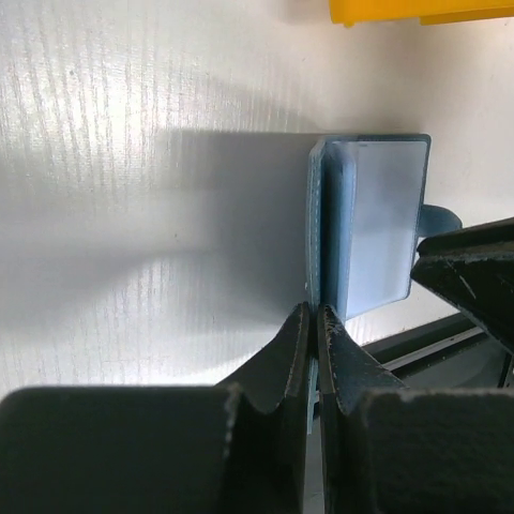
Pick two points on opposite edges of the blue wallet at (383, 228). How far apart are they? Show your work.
Actual size ≈ 8.8 cm
Edge pixels: (383, 136), (383, 304)
Apparent size = 304 − 136 = 168 px
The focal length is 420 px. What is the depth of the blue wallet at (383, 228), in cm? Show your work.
Distance from the camera = focal length × actual size / apparent size = 420 × 8.8 / 168 = 22.0 cm
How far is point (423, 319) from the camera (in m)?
0.305
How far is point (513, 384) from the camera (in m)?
0.454
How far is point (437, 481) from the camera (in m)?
0.029
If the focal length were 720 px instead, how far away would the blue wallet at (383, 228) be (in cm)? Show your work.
Distance from the camera = focal length × actual size / apparent size = 720 × 8.8 / 168 = 37.7 cm
